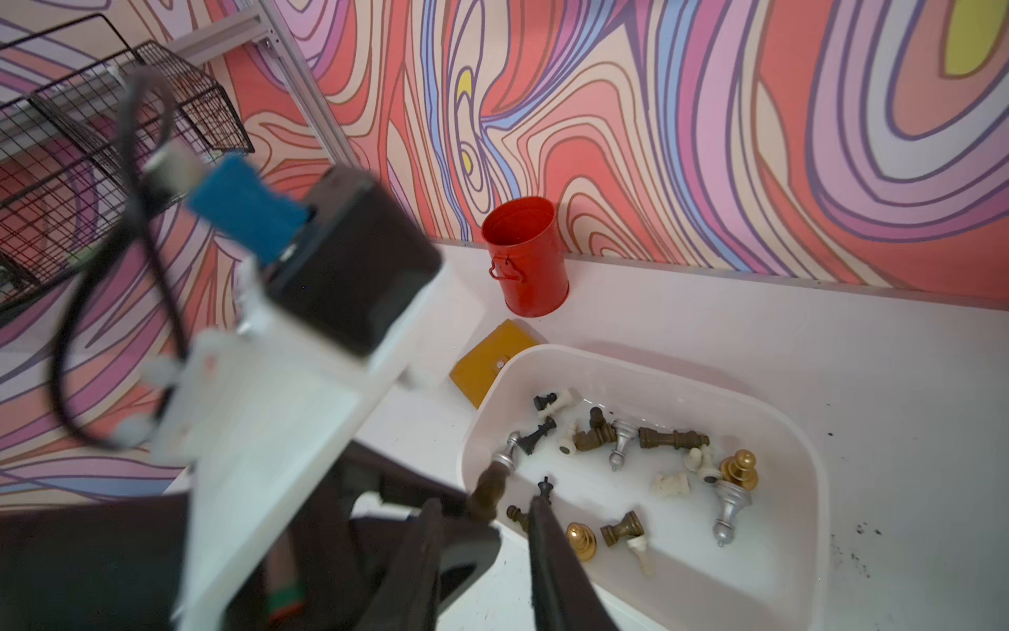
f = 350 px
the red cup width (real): 9.0 cm
